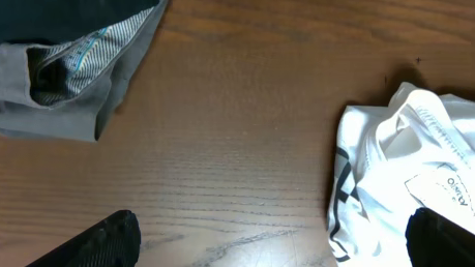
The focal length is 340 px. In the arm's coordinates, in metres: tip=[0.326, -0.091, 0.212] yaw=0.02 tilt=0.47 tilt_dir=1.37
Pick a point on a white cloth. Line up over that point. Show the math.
White cloth: pixel (436, 174)
Spot straight below the gripper: (246, 143)
Offset right in the picture ~ 0.160 m
Offset up in the picture ~ -0.021 m
Picture right, in the arm's axes = (cos(yaw), sin(yaw)) = (cos(0.02), sin(0.02)) = (1.000, 0.020)
Picture up, in the arm's axes = (-sin(yaw), cos(yaw)) = (-0.020, 1.000)
Move = offset right * picture right + offset up * picture up = 0.160 * (1.000, 0.020) + (-0.021) * (-0.020, 1.000) = (0.160, -0.018) m
Goal = tip + move = (0.326, -0.091) + (0.160, -0.018) = (0.486, -0.109) m
Distance to move = sqrt(0.160**2 + (-0.018)**2) = 0.161 m
Lined up before moving (within 0.02 m)? 0.161 >= 0.02, so no
